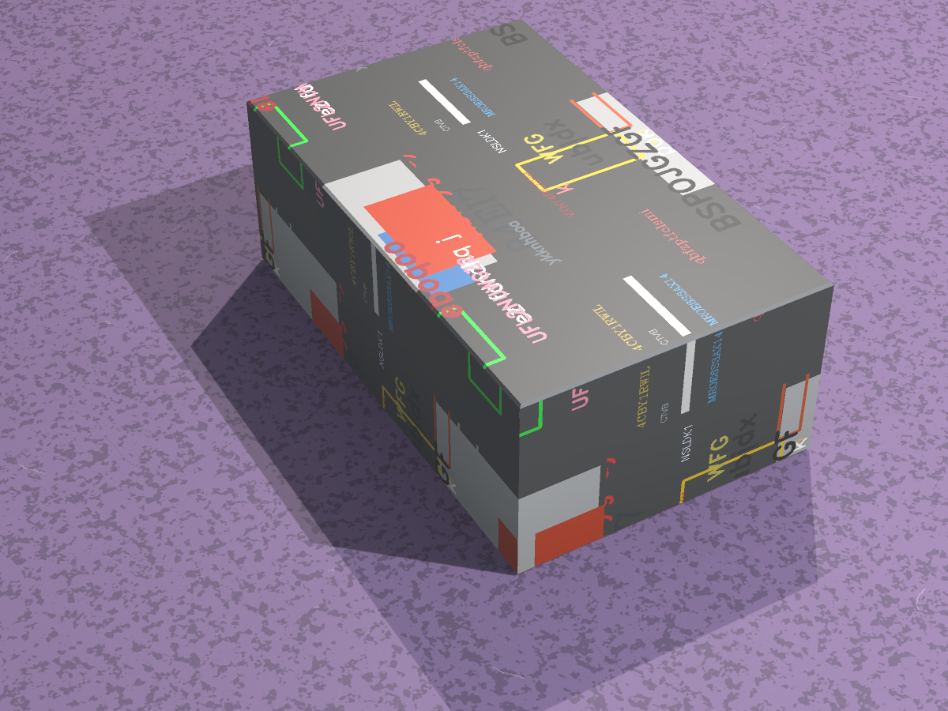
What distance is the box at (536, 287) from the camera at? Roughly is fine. 506 mm.
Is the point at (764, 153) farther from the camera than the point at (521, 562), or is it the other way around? The point at (764, 153).
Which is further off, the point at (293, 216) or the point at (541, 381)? The point at (293, 216).
